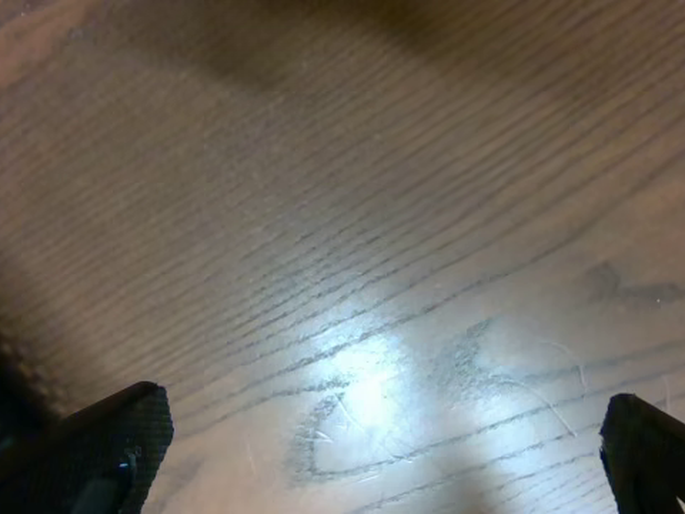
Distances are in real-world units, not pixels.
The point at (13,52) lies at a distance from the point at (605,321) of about 26.7 centimeters.
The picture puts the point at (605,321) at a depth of 20.0 centimeters.
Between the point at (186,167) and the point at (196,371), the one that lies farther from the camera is the point at (196,371).
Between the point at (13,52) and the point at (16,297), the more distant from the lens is the point at (16,297).
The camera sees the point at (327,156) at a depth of 18.8 centimeters.
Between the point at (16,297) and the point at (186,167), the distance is 10.1 centimeters.
